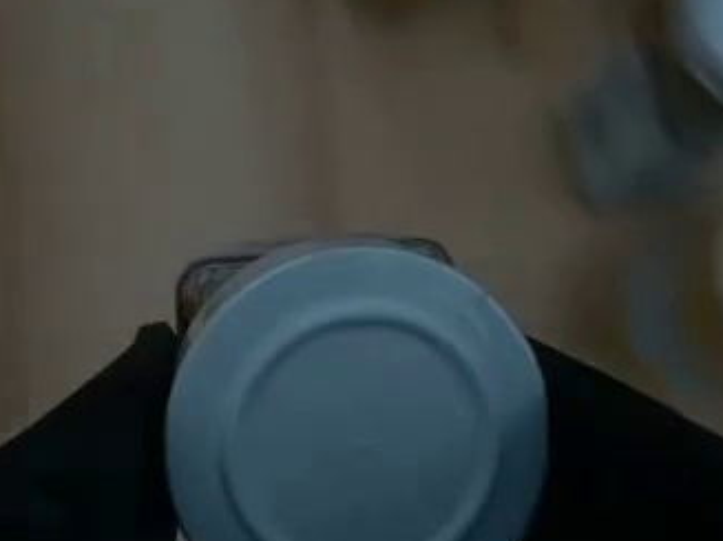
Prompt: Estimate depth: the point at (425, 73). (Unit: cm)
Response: Around 29.4 centimetres

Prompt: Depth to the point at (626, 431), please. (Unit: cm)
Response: Around 7.6 centimetres

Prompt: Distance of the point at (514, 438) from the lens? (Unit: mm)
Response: Around 84 millimetres

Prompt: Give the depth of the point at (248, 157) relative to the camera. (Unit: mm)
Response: Around 283 millimetres

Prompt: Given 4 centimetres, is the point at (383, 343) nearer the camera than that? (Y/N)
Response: N

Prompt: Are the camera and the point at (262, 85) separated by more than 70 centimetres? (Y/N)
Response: N

